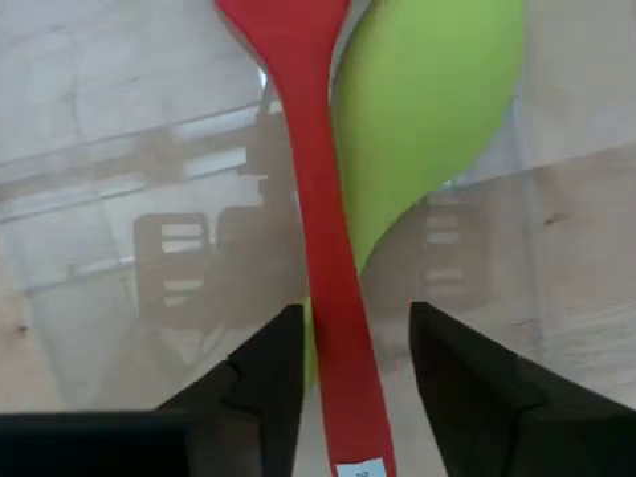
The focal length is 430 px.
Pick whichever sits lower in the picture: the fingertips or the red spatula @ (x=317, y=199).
The fingertips.
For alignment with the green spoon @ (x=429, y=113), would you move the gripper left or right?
right
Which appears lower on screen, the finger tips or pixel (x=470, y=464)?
Pixel (x=470, y=464).
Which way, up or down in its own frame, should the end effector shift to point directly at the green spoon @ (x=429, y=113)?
up
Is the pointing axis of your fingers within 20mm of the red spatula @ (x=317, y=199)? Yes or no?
No.
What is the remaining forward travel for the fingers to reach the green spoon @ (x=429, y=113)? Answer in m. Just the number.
0.007
